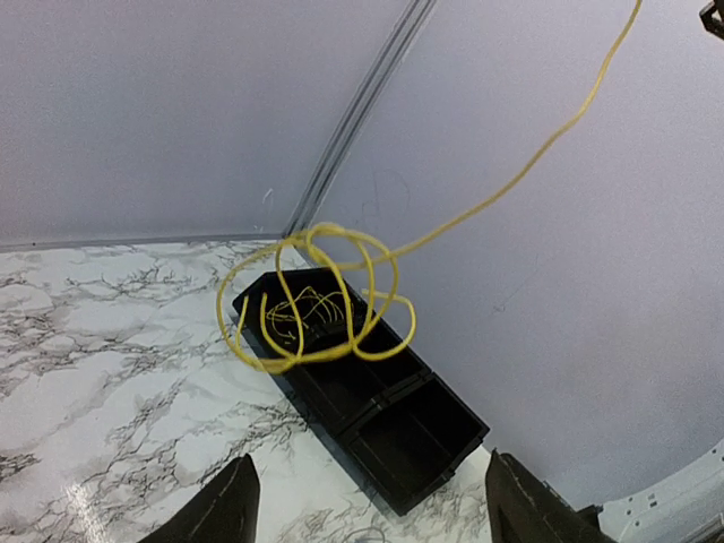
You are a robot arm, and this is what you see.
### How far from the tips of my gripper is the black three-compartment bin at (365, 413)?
about 0.345 metres

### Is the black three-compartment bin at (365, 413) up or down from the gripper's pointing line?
down

